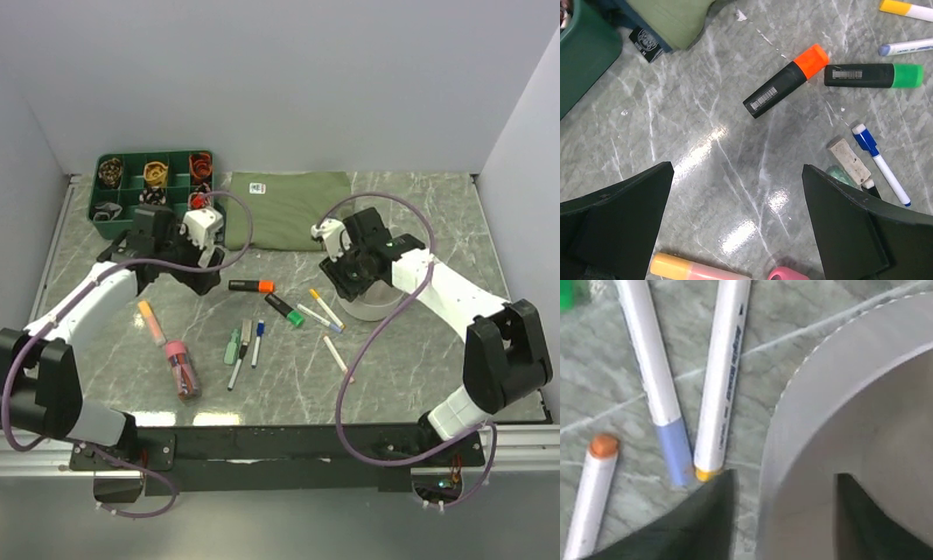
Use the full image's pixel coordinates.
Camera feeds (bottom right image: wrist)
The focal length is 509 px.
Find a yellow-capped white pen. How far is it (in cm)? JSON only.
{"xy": [727, 333], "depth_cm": 20.8}
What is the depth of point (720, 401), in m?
0.220
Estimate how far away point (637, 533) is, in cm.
9.7
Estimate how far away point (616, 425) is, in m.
0.229
